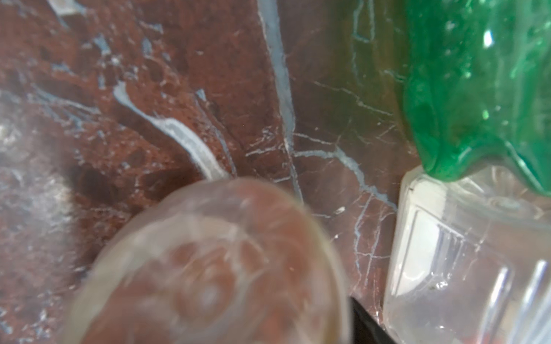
> Which is the more faraway one, point x=539, y=162 or point x=395, y=125?
Looks like point x=395, y=125.
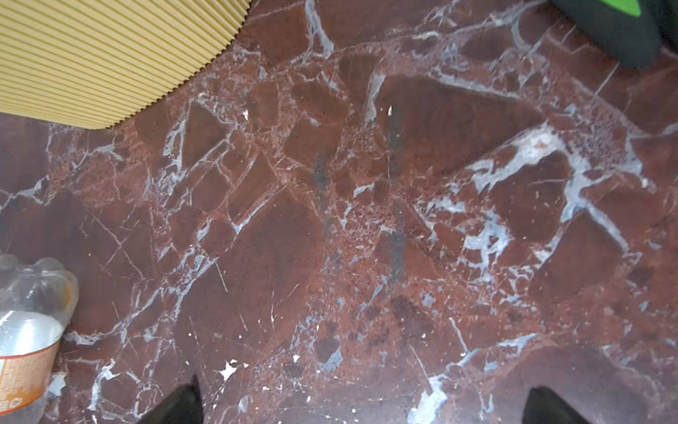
> Which is the more faraway one, point x=148, y=190 or point x=516, y=60?
Looks like point x=148, y=190.
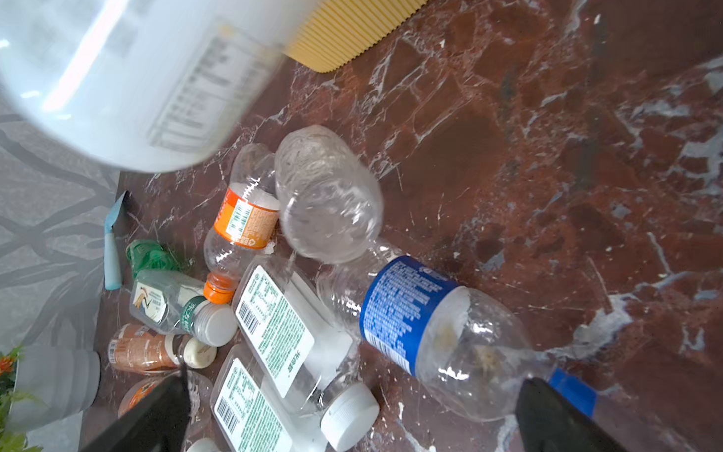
> Which is the more faraway one, point x=140, y=217 or point x=591, y=28?
Looks like point x=140, y=217.
